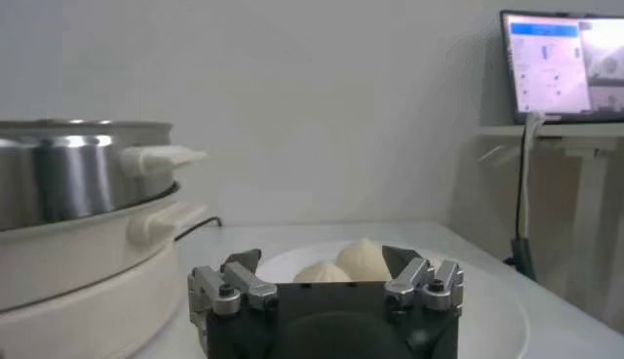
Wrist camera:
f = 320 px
So how far away from us is point (434,129) in this picture, in cm? No need to be exact. Tell me briefly.
Around 73 cm.
Now find how far point (434,129) is from point (459,167). Report lengths in cm. No need to be exact. Tell me briefly.
Around 11 cm, point to point.
Compare the depth of point (130,203) and point (459,167); which is closer to the camera? Tell me briefly.
Point (130,203) is nearer.
From the camera, how far is point (259,144), in cm? No need to be exact. Tell me briefly.
Roughly 70 cm.
Give me the depth of point (26,169). Report lengths in cm. No need to be exact. Tell me briefly.
About 22 cm from the camera.
How far back from the lens is point (340,165), in cm? No need to be exact. Tell me briefly.
73 cm, roughly.
